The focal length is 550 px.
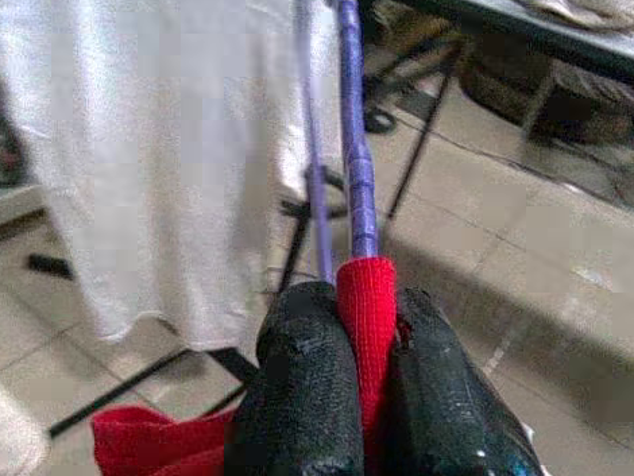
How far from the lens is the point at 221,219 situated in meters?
0.707

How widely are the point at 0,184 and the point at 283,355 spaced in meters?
1.302

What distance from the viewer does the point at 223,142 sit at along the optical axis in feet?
2.130

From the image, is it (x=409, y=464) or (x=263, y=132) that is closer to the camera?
(x=409, y=464)

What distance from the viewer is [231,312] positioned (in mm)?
802

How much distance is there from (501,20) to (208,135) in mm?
384

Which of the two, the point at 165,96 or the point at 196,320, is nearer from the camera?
the point at 165,96

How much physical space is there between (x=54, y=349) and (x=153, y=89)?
59.4 centimetres

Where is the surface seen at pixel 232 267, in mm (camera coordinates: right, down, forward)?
(-117, 43, 759)

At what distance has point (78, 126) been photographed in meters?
0.602

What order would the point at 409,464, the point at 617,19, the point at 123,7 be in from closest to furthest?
the point at 409,464 → the point at 123,7 → the point at 617,19

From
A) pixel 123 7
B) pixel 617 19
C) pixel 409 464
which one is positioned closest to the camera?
pixel 409 464

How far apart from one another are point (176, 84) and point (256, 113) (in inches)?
3.67

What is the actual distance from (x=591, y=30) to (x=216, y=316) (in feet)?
2.033

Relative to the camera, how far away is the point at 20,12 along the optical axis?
534 millimetres

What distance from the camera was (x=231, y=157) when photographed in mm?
658

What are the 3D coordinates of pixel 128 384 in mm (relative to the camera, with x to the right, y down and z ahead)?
(-326, 256, 934)

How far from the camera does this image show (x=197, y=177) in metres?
0.673

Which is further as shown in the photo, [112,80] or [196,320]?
[196,320]

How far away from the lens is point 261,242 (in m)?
0.734

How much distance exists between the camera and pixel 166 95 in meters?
0.618

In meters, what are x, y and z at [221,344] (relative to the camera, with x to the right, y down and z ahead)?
(-0.146, 0.166, 0.834)

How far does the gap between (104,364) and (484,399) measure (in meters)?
1.006
